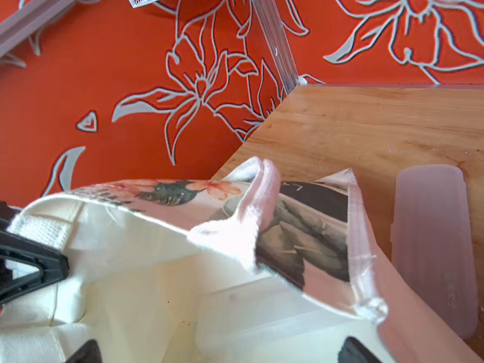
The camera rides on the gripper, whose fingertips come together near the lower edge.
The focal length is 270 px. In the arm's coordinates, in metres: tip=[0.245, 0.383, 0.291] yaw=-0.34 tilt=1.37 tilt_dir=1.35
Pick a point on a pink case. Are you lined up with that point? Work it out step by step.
Pink case: pixel (433, 260)
Going straight down, the gripper lands: below the image
Offset right in the image: about 0.136 m
Offset up in the image: about 0.169 m
Image right, in the arm's axes = (cos(yaw), sin(yaw)) = (cos(-0.34), sin(-0.34)) = (0.943, -0.333)
Image up, in the arm's axes = (-sin(yaw), cos(yaw)) = (0.333, 0.943)
Move = offset right * image right + offset up * image up = 0.136 * (0.943, -0.333) + 0.169 * (0.333, 0.943) = (0.185, 0.114) m
Goal = tip + move = (0.245, 0.383) + (0.185, 0.114) = (0.430, 0.497) m
Distance to move = sqrt(0.185^2 + 0.114^2) = 0.217 m
Lined up (within 0.02 m)? 0.217 >= 0.02, so no
